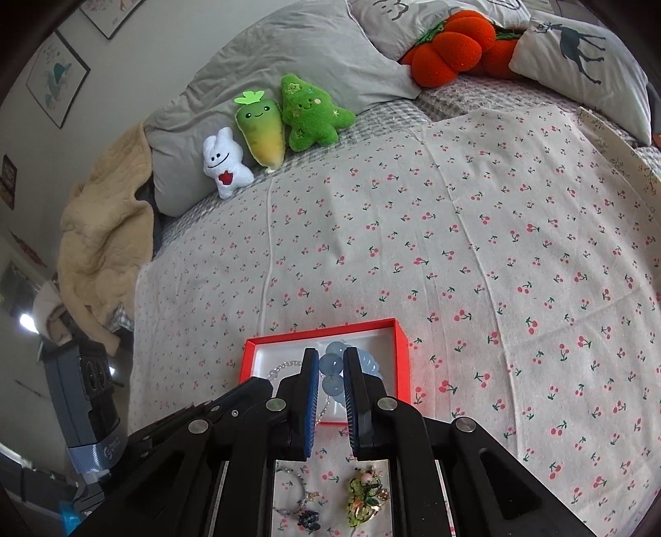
how far is the green brooch @ <362, 496> from the blue beads @ <331, 367> in real life
Roughly is fine.
Answer:
18cm
Distance from camera to the spot at <324, 114> minus distance to the blue beads @ <331, 367>: what is it? Roughly is fine.
Answer:
34cm
between the spot at <246, 481> and the green brooch @ <362, 496> which is further from camera
Answer:
The green brooch @ <362, 496>
Looking at this photo, what's the depth of the red box @ <403, 359>? Roughly is fine.
Answer:
22cm
How far does the red box @ <403, 359> sit from the spot at <295, 276>? Roughly is fine.
Answer:
20cm
Depth estimate for the spot at <295, 276>, please. Roughly is fine.
Answer:
36cm
Find the depth of the spot at <460, 227>. Roughly is fine.
Answer:
29cm
Is the camera closer to the spot at <376, 350> than to the spot at <201, 489>? Answer yes or no.
Answer:
No
